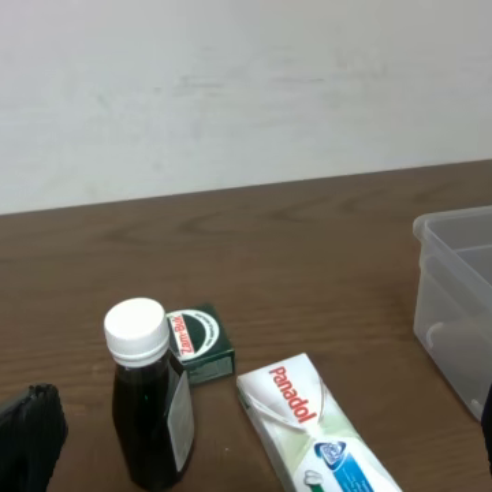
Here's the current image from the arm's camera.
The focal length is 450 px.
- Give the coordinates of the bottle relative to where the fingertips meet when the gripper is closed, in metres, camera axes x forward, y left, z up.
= [0.123, 0.054, -0.044]
